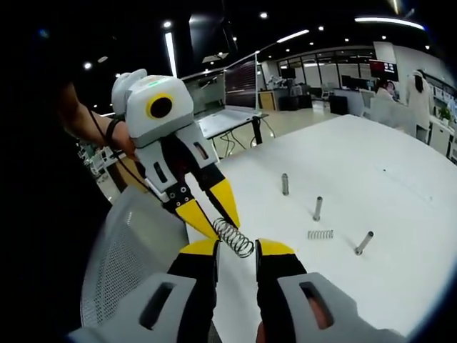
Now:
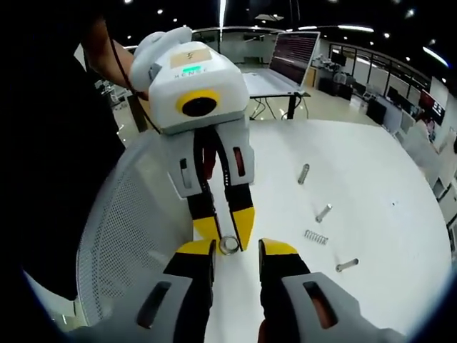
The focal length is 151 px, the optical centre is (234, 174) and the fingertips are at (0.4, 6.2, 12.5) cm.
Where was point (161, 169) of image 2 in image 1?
[150, 221]
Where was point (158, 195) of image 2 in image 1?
[152, 245]
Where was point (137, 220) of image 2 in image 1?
[136, 269]
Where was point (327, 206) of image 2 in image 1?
[317, 198]
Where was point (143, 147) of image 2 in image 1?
[128, 201]
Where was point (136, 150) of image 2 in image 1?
[122, 205]
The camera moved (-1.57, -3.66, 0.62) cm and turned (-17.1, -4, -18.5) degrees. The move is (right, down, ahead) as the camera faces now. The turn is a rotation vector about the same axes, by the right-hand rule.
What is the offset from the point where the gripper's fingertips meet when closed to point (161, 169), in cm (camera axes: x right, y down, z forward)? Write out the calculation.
In image 1: (150, 221)
Lens distortion: too large to triangulate
Estimated depth ≈ 29.6 cm
Right of the camera ≈ -15.4 cm
Down from the camera ≈ -1.1 cm
Offset = (right, down, depth) - fingertips = (-15.4, -1.1, 29.6) - (0.4, 6.2, 12.5) = (-15.8, -7.3, 17.1) cm
Between the fingers? no
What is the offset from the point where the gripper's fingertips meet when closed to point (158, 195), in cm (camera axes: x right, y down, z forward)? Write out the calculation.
In image 1: (152, 245)
Lens distortion: too large to triangulate
Estimated depth ≈ 27.7 cm
Right of the camera ≈ -15.2 cm
Down from the camera ≈ 4.2 cm
Offset = (right, down, depth) - fingertips = (-15.2, 4.2, 27.7) - (0.4, 6.2, 12.5) = (-15.6, -2.0, 15.2) cm
Between the fingers? no
